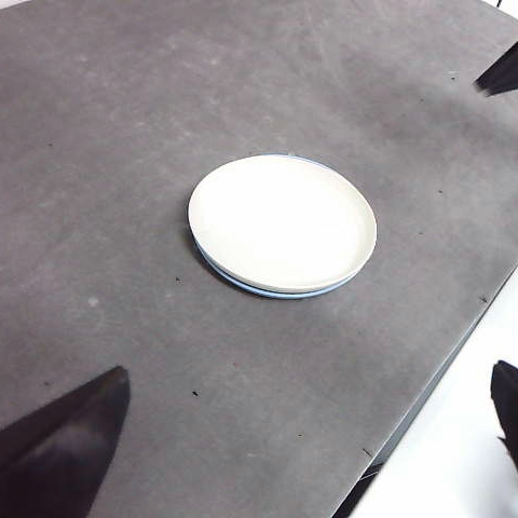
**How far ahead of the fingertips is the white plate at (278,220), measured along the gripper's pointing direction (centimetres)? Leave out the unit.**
42.8

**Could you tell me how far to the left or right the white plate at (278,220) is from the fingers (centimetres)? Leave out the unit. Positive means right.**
-3.9

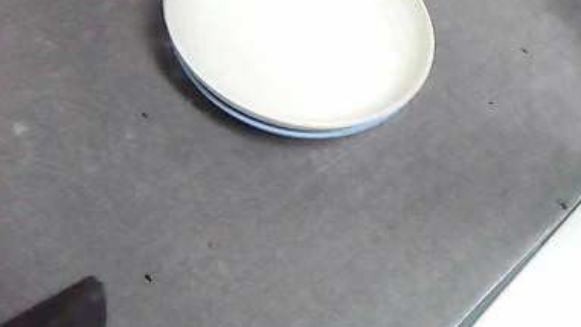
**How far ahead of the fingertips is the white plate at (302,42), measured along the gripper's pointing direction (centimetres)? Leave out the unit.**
43.8

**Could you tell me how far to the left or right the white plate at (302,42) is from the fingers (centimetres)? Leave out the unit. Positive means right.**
-5.0

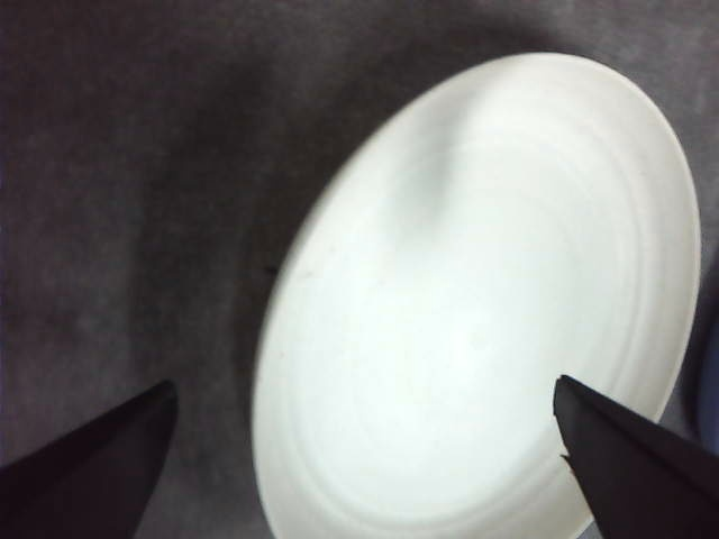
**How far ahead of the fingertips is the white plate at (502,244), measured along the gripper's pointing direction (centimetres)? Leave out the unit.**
8.6

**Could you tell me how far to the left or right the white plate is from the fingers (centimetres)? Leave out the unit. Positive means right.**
+5.2

